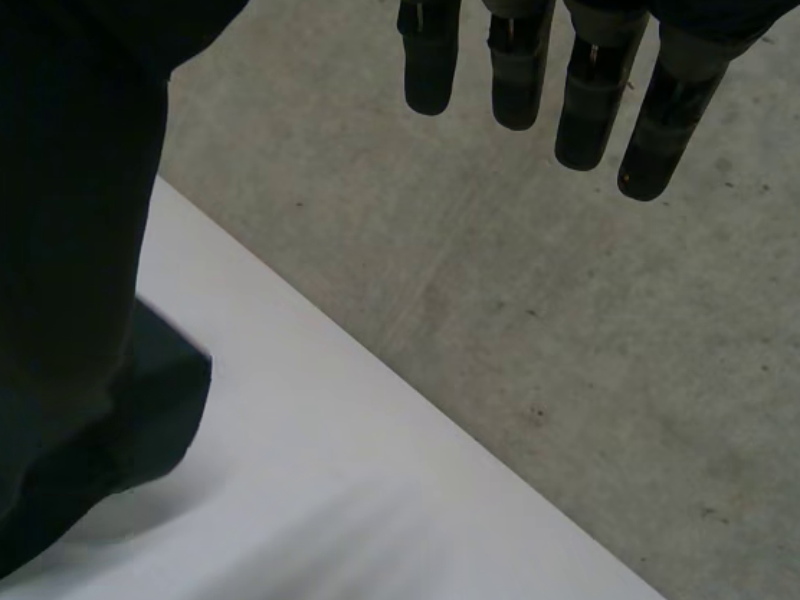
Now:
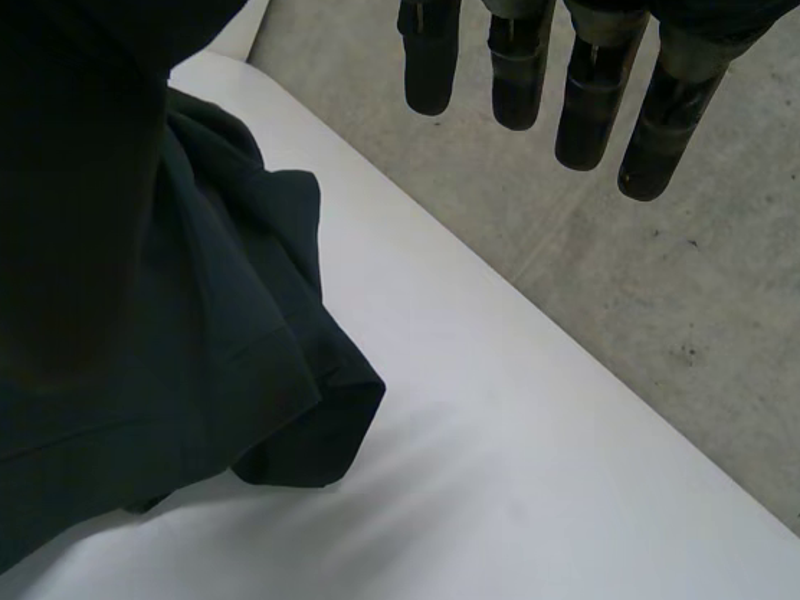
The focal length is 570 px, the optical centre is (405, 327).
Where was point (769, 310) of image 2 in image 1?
[599, 371]
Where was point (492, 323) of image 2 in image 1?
[349, 398]
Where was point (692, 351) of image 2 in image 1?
[540, 413]
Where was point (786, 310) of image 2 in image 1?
[613, 371]
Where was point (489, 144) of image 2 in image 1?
[348, 224]
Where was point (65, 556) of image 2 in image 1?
out of view
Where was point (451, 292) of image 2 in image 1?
[308, 370]
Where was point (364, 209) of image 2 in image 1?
[224, 290]
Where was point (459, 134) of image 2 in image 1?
[320, 214]
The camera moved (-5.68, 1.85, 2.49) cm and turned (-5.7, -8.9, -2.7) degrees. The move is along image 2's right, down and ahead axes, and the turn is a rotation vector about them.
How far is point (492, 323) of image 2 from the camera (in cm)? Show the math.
In image 1: (349, 398)
Lens distortion: small
Corrected for the turn = (349, 398) rotated by (5.7, 8.9, 2.7) degrees = (436, 340)
Shift in x = 436 − 492 = -56 px
Pixels from centre = 436 − 405 = 31 px
Depth = (focal length × move right − pixels from centre × move ahead) / shift = (570 × (-5.68) − 31 × 2.49) / (-56) = (-3237.6 − 77.19) / (-56) = -3314.79 / (-56) = 59.2 cm
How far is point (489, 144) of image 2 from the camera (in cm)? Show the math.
In image 1: (348, 224)
Lens distortion: small
Corrected for the turn = (348, 224) rotated by (5.7, 8.9, 2.7) degrees = (443, 164)
Shift in x = 443 − 489 = -46 px
Pixels from centre = 443 − 405 = 38 px
Depth = (focal length × move right − pixels from centre × move ahead) / shift = (570 × (-5.68) − 38 × 2.49) / (-46) = (-3237.6 − 94.62) / (-46) = -3332.22 / (-46) = 72.4 cm
